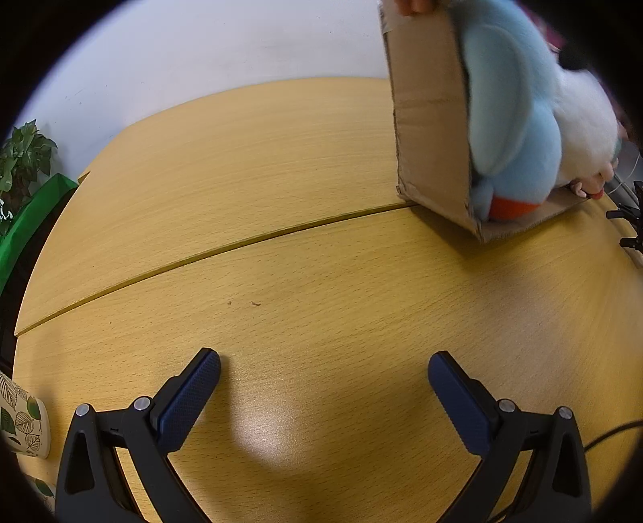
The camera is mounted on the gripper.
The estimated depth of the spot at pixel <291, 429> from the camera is 101 millimetres.
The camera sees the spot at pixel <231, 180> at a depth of 220 millimetres.
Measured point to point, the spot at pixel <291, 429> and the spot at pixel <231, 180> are 219 millimetres apart.
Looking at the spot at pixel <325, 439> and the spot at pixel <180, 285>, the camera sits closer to the spot at pixel <325, 439>.
